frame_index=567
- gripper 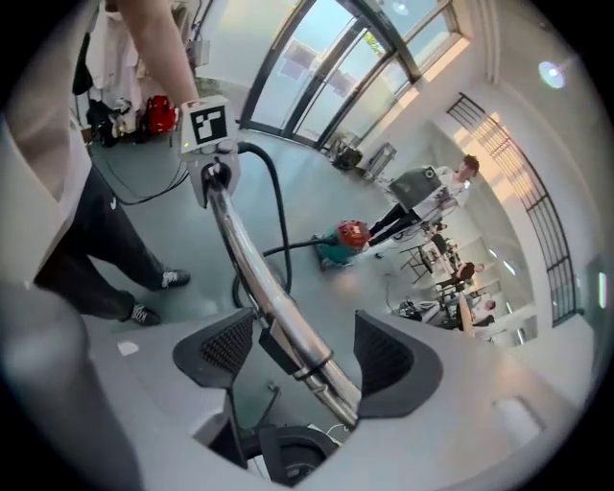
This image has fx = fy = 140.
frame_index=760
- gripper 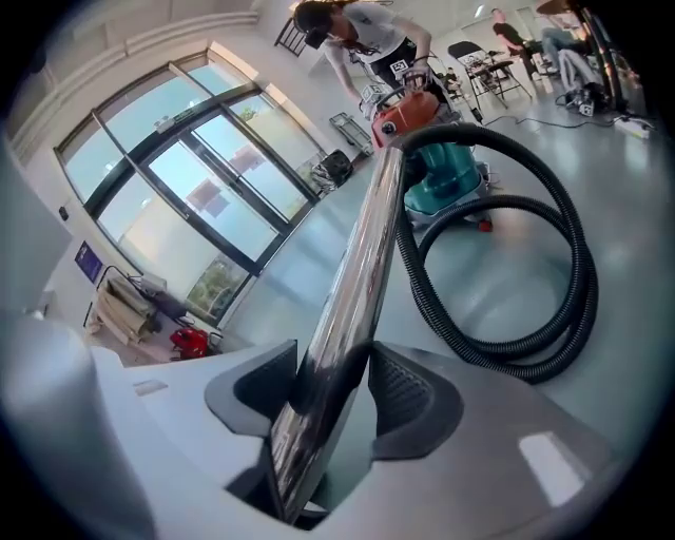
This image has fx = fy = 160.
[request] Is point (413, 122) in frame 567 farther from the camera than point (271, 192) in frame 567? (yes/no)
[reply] yes
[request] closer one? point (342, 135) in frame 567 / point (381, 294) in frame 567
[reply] Point (381, 294) in frame 567 is closer.
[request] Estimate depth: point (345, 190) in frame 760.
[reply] 6.6 ft.
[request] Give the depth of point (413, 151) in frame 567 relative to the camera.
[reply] Approximately 11.0 ft.
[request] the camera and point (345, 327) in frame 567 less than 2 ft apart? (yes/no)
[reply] no
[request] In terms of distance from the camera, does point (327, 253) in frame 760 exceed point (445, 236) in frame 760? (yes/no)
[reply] yes
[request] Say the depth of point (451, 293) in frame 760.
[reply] About 1.1 ft.
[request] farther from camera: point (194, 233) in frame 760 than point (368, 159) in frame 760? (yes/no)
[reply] no
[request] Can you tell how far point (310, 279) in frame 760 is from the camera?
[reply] That's 3.2 ft.
